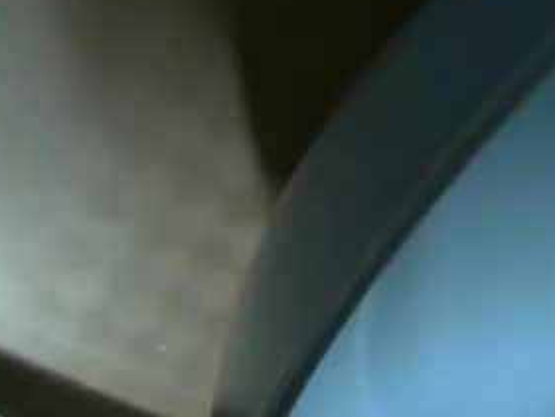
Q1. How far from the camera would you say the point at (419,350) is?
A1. ~13.6 centimeters

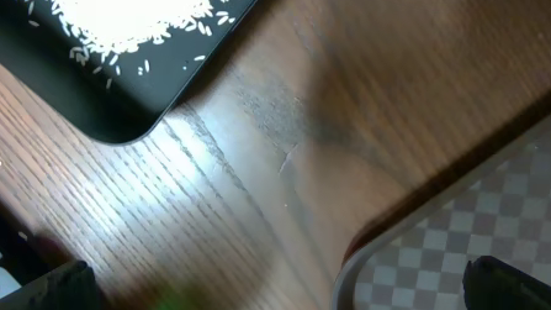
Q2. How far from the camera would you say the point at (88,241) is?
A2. ~24.8 centimeters

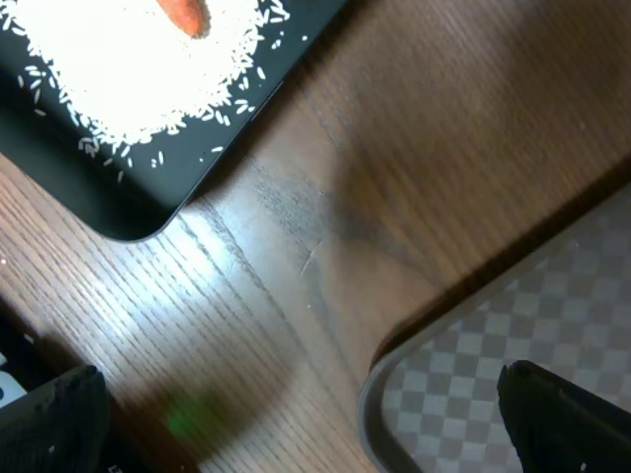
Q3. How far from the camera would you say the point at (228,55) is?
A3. ~20.6 centimeters

